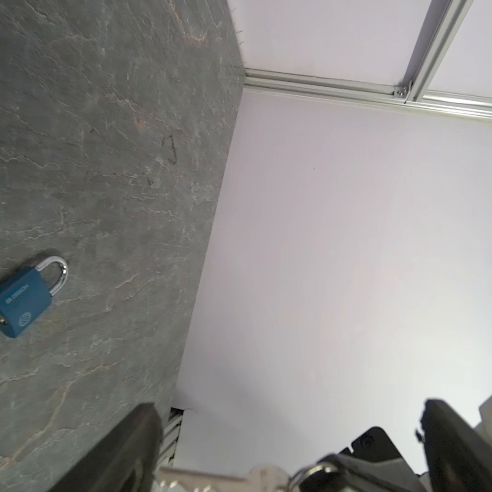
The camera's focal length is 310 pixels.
To crop the key seen at (268, 477) out of the photo while keeping the blue padlock, which edge should you trim from: top or bottom?
Answer: bottom
Printed on a clear overhead transparency and flipped over, which side of the blue padlock would the key seen at (268, 477) show up on, left or right?
Answer: left
If the camera were level and pointing due south, would the blue padlock be toward the east or west?
Answer: east
Would the blue padlock lead if the blue padlock and the key seen at (268, 477) got reeled in toward the camera together?
Answer: no
Relative to the key seen at (268, 477), does the blue padlock belong to the foreground or the background of the shot?
Answer: the background
